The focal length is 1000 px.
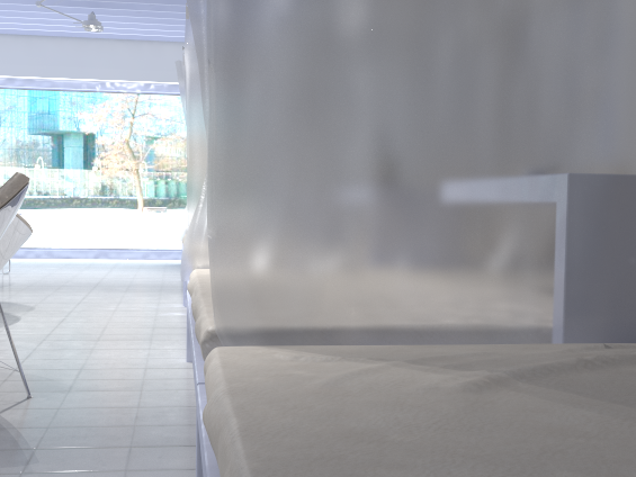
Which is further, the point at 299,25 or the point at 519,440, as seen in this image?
the point at 299,25

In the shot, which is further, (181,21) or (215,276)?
(181,21)

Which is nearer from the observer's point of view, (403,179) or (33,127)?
(403,179)

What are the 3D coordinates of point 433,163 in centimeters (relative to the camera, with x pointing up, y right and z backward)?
(16, 24, -207)

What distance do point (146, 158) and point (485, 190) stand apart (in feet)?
37.0

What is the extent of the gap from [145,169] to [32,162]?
142 centimetres

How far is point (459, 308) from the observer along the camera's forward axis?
2.13 meters

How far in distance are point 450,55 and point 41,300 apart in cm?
506

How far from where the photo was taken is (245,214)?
2049 mm

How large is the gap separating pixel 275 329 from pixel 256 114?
441 millimetres

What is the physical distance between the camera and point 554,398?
138cm

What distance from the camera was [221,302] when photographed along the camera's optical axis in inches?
79.0

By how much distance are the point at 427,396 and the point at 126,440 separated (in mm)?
1624

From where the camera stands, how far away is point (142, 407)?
3.24 metres

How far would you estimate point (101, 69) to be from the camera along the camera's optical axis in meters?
11.2

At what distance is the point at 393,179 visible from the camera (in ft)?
6.74

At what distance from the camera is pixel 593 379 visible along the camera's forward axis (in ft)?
5.02

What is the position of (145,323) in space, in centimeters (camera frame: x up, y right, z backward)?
(-47, -94, -549)

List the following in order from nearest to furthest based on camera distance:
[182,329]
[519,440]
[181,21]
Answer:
[519,440]
[182,329]
[181,21]

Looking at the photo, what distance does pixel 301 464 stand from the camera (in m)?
1.04

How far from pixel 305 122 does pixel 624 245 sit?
29.3 inches

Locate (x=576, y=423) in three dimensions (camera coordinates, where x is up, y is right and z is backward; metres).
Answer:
(-0.23, 0.33, -1.24)

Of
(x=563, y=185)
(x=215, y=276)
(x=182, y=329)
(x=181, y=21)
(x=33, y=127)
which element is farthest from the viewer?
(x=33, y=127)
